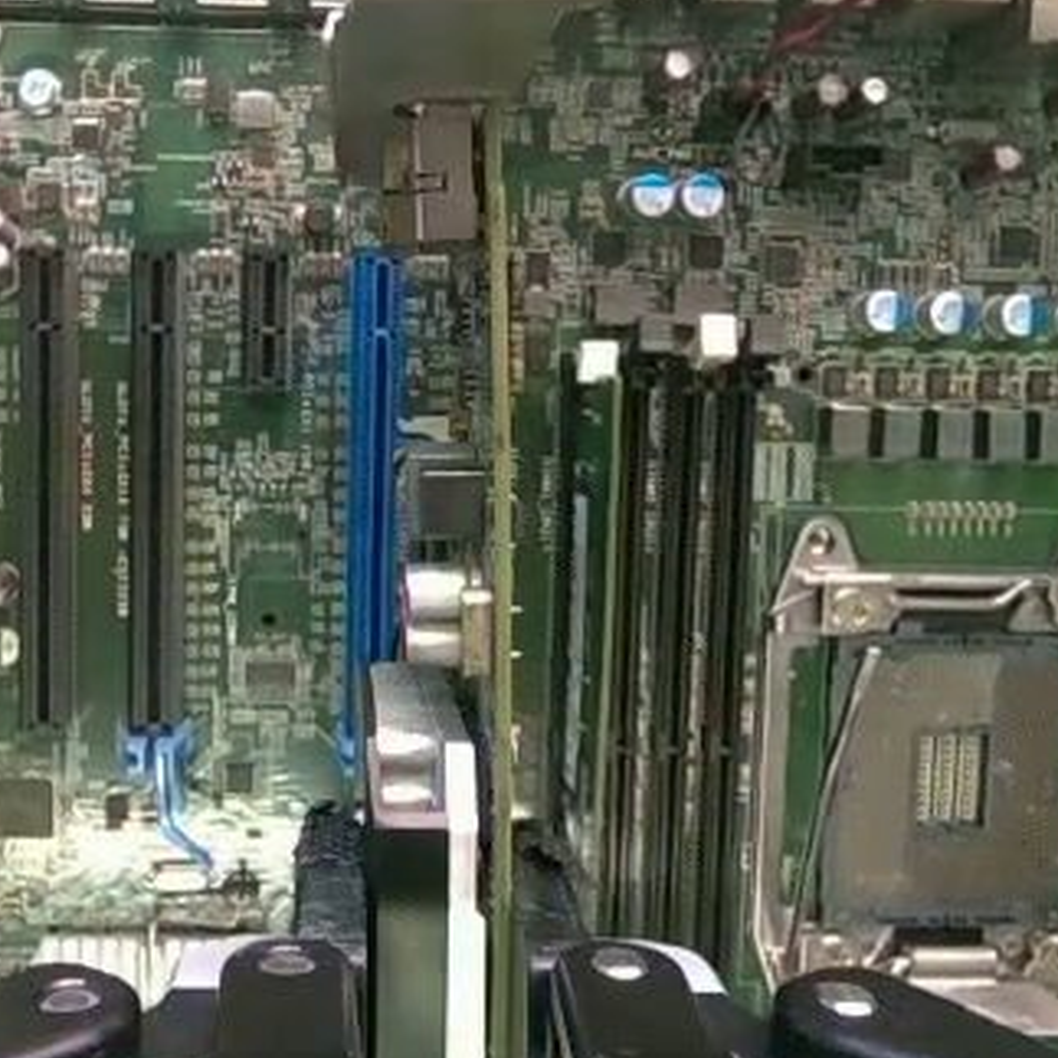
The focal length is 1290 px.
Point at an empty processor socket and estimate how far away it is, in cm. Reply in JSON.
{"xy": [961, 781], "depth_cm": 25.5}
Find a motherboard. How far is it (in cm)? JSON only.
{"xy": [961, 152], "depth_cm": 24.6}
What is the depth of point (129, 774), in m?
0.249
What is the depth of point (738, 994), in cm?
25.5
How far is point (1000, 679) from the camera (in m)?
0.253
